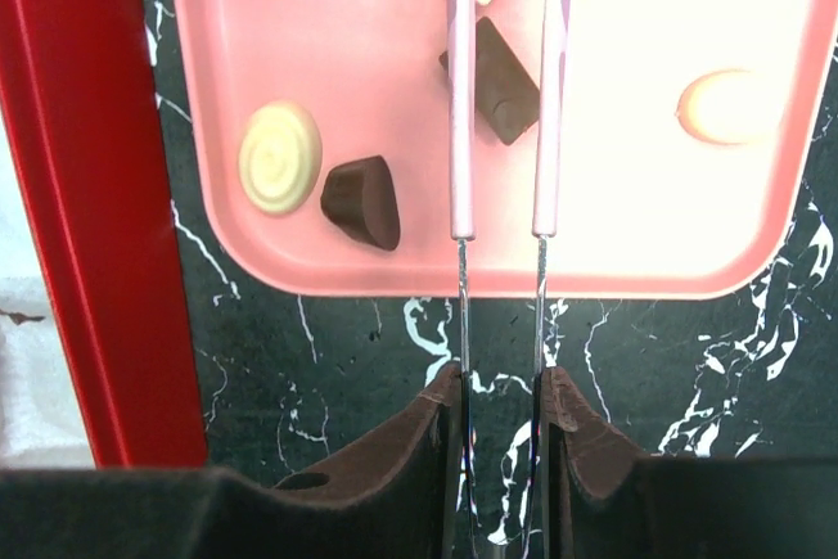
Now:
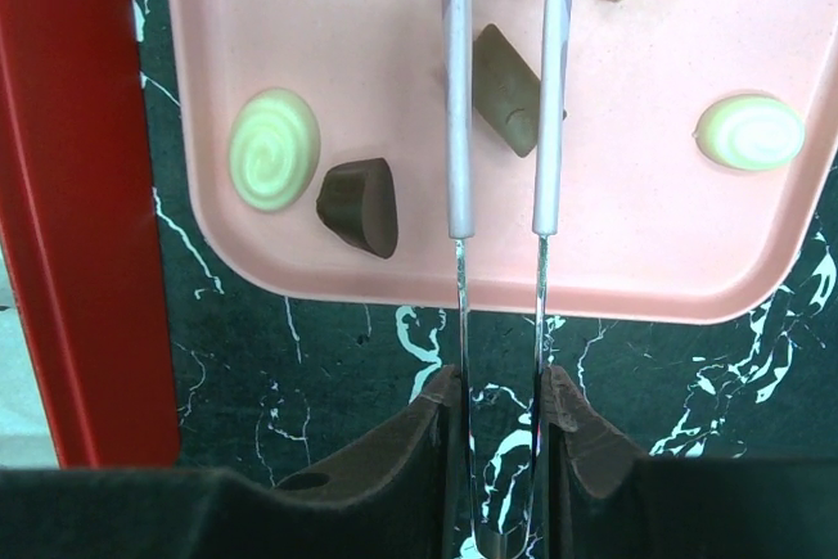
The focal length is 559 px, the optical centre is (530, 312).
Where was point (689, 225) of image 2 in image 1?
[680, 203]
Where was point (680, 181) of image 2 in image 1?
[667, 160]
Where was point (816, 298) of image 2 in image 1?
[816, 269]
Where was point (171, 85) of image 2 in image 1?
[183, 102]
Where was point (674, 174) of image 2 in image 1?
[660, 153]
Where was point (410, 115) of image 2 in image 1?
[404, 114]
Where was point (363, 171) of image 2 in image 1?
[361, 168]
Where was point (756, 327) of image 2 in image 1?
[758, 301]
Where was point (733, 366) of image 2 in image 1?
[739, 343]
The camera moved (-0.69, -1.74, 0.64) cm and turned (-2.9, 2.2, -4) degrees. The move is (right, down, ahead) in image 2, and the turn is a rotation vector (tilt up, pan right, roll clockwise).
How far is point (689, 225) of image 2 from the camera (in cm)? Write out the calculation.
Same point in image 1: (680, 203)
Lens distortion: small
Corrected for the turn = (680, 203) rotated by (2.9, -2.2, 4) degrees = (667, 185)
Disparity in y = 185 - 225 = -40 px
Pixels from centre = 185 - 312 = -127 px
Depth = (focal length * move down - pixels from centre * move ahead) / disparity = (559 * (-1.74) - (-127) * 0.64) / (-40) = (-972.66 - (-81.28)) / (-40) = -891.38 / (-40) = 22.3 cm
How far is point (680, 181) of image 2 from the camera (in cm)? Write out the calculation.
Same point in image 1: (667, 160)
Lens distortion: small
Corrected for the turn = (667, 160) rotated by (2.9, -2.2, 4) degrees = (658, 140)
Disparity in y = 140 - 181 = -41 px
Pixels from centre = 140 - 312 = -172 px
Depth = (focal length * move down - pixels from centre * move ahead) / disparity = (559 * (-1.74) - (-172) * 0.64) / (-41) = (-972.66 - (-110.08)) / (-41) = -862.58 / (-41) = 21.0 cm
